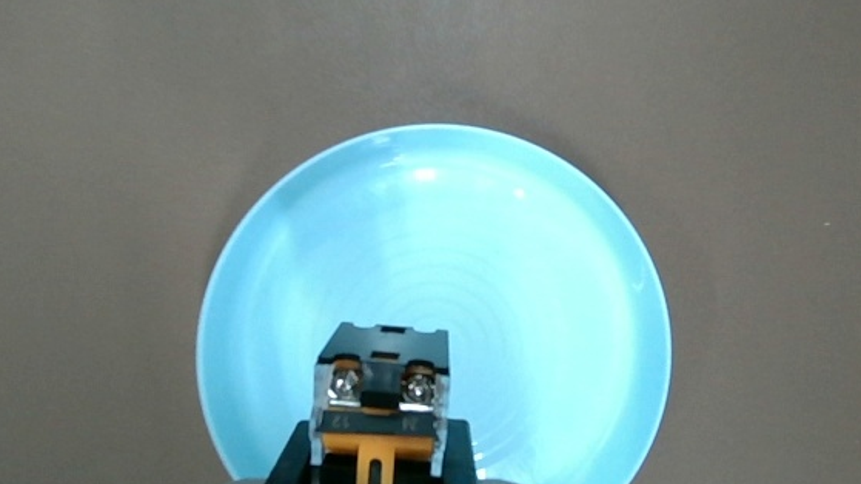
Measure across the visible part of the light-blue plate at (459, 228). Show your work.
True size ≈ 18.1 cm
Edges: (209, 282), (669, 344)
Apparent size = √((669 − 209)² + (344 − 282)²) = 464 px
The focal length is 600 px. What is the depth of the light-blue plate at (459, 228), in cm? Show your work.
Distance from the camera = focal length × true size ÷ apparent size = 600 × 18.1 ÷ 464 = 23.4 cm
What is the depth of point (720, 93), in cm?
24.6
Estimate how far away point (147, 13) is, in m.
0.235
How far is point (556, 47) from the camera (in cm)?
24.2
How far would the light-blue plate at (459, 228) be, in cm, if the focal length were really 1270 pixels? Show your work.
Distance from the camera = focal length × true size ÷ apparent size = 1270 × 18.1 ÷ 464 = 49.5 cm
